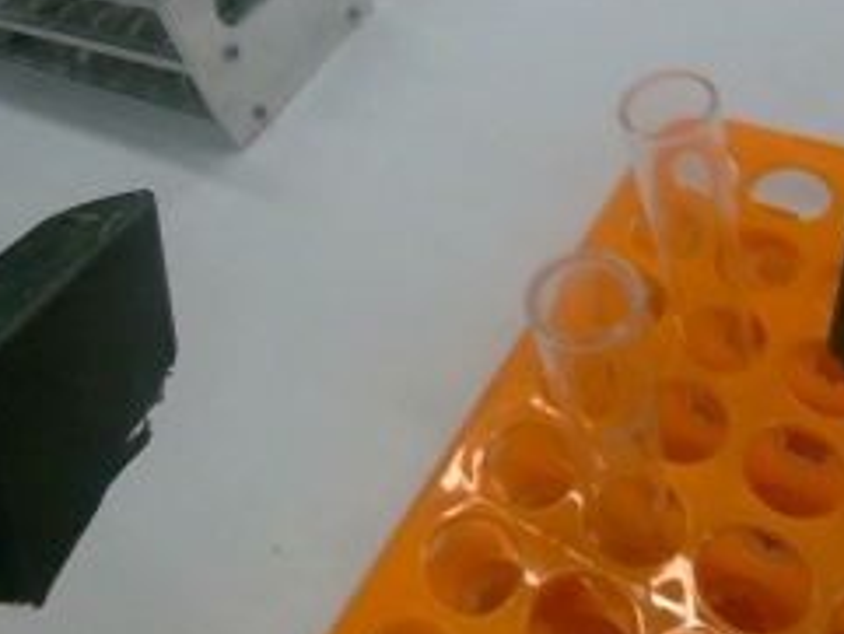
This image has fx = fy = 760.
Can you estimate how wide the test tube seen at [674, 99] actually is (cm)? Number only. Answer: 1.4
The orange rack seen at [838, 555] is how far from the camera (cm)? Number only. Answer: 13.1
